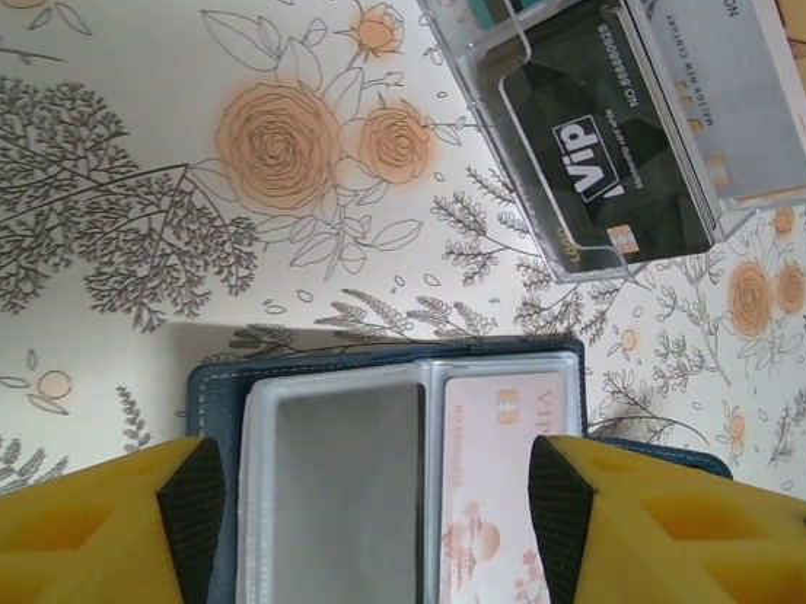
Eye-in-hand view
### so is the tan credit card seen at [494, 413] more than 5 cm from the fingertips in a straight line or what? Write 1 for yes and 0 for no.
1

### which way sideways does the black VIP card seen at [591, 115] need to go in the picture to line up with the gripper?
left

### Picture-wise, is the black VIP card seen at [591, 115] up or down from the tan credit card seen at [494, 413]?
up

